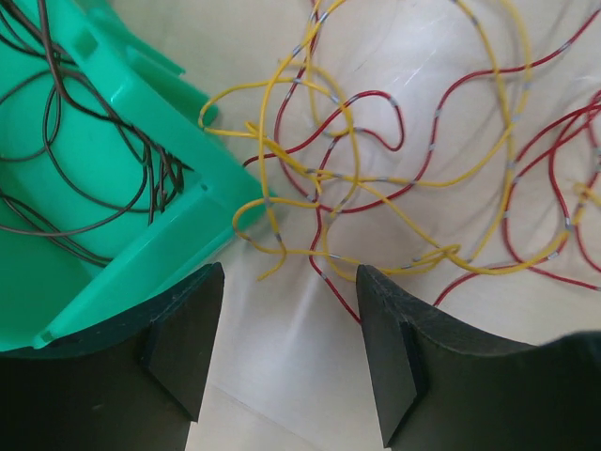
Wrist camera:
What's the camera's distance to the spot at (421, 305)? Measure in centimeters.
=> Its depth is about 9.9 centimeters.
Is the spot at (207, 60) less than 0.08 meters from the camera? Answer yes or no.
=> No.
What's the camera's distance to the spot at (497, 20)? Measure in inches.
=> 5.6 inches, roughly.
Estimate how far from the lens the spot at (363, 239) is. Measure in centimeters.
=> Looks like 16.4 centimeters.
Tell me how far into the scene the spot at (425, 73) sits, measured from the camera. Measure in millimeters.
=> The spot at (425, 73) sits about 150 millimeters away.
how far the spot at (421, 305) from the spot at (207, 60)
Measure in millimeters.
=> My estimate is 144 millimeters.
